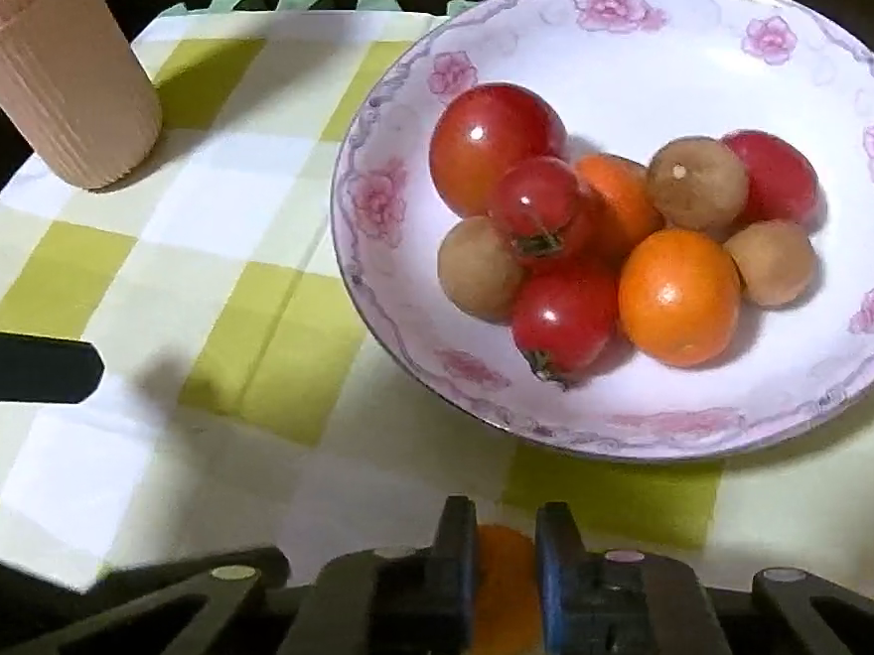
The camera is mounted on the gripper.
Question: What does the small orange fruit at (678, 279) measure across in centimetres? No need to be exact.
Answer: approximately 3 centimetres

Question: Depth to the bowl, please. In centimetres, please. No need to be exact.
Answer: approximately 26 centimetres

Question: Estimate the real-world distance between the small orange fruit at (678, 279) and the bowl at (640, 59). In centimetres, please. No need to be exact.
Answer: approximately 11 centimetres

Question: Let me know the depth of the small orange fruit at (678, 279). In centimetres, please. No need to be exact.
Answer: approximately 19 centimetres

